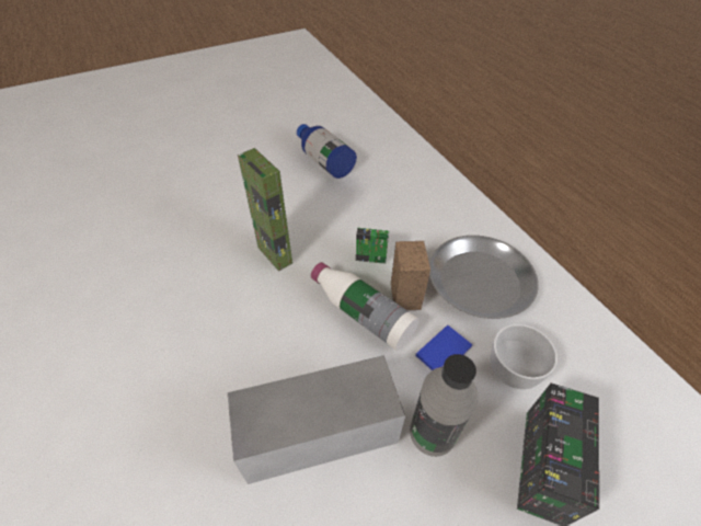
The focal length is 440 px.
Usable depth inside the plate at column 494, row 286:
1.7 centimetres
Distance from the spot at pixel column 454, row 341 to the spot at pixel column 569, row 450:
19.8 centimetres
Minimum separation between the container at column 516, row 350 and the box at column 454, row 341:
2.4 centimetres
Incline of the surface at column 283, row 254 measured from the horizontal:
90 deg
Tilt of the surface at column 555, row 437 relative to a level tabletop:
0 deg
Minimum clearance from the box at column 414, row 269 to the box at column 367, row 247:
3.9 centimetres
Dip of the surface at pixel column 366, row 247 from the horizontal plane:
90 deg
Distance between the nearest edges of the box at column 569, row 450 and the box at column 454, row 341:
10.2 centimetres
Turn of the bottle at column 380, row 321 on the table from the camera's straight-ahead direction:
49 deg
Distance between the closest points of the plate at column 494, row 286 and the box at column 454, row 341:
2.6 centimetres
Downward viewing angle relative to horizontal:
49 deg
